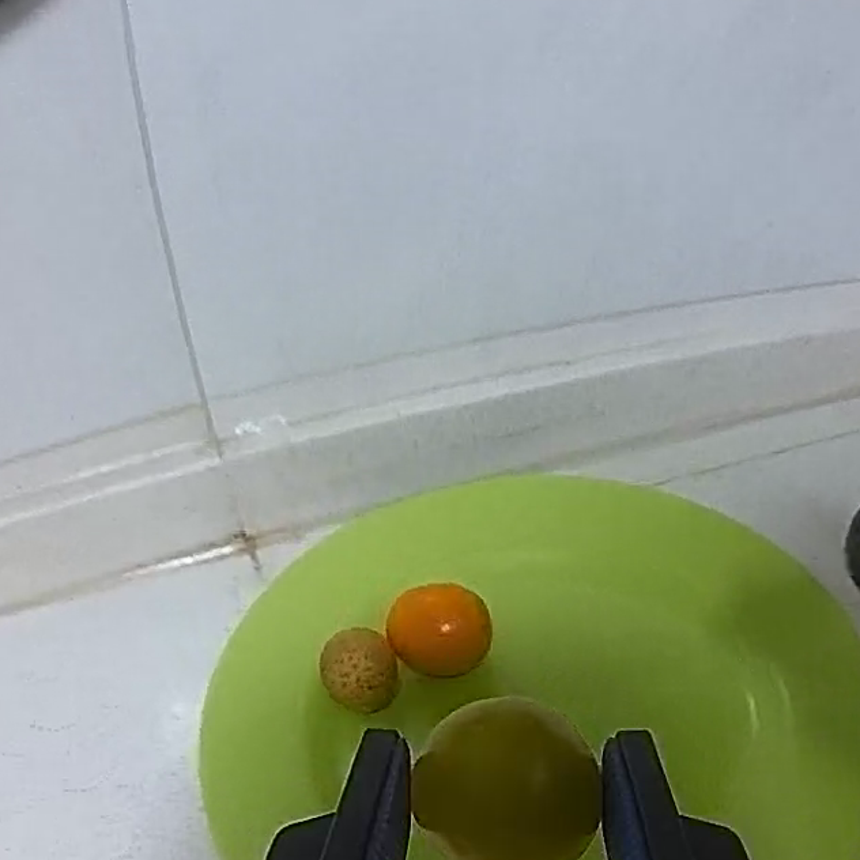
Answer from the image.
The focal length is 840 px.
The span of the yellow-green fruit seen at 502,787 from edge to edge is 2.8 cm.
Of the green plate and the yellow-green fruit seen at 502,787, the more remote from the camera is the green plate.
